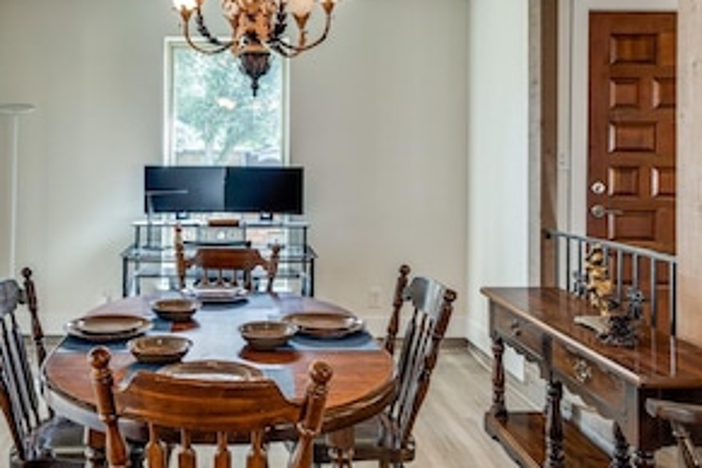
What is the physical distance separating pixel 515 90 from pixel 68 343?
323cm

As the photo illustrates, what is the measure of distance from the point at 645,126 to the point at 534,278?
43.3 inches

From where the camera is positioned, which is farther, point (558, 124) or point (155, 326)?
point (558, 124)

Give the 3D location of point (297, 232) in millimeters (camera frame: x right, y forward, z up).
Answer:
(-403, 5338, 19)

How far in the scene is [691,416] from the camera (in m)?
2.13

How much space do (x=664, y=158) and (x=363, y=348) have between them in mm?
2846

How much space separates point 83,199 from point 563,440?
3498mm

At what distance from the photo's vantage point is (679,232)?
3.04 meters

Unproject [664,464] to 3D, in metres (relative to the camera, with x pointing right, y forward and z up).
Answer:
(1.34, 3.62, -0.99)

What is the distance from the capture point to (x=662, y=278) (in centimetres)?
448

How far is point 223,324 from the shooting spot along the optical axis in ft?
8.53

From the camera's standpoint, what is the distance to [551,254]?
4.30m

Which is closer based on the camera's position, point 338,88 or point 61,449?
point 61,449

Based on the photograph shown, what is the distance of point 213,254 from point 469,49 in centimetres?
286

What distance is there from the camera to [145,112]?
5.11 meters

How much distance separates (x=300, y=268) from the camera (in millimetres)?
5262

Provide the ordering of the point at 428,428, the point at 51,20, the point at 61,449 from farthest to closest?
1. the point at 51,20
2. the point at 428,428
3. the point at 61,449

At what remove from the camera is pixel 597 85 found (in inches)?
174

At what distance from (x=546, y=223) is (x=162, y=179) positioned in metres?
2.46

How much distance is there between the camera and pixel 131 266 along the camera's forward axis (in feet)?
16.7

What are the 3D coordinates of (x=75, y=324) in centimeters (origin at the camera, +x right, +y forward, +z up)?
(-93, 241, -30)

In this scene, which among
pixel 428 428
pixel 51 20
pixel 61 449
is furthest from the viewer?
pixel 51 20

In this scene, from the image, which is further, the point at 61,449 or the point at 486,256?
the point at 486,256
